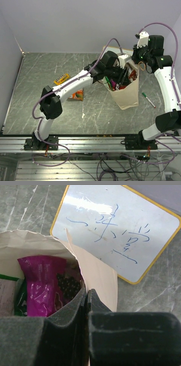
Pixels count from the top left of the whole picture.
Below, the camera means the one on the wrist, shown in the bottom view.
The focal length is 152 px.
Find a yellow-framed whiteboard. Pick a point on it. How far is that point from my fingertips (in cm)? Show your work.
Where the fingertips would meet: pixel (91, 289), depth ≈ 14.9 cm
Yellow-framed whiteboard: pixel (118, 232), depth ≈ 40.0 cm
Forward = object depth - fingertip depth = 40.0 - 14.9 = 25.1 cm
Right of the fingertips ≈ 6.7 cm
Down from the fingertips ≈ -12.4 cm
Total distance = sqrt(forward^2 + right^2 + down^2) = sqrt(25.1^2 + 6.7^2 + (-12.4)^2) = 28.8 cm
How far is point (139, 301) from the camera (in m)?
0.46
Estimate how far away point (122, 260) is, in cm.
42.6
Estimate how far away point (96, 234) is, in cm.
41.5
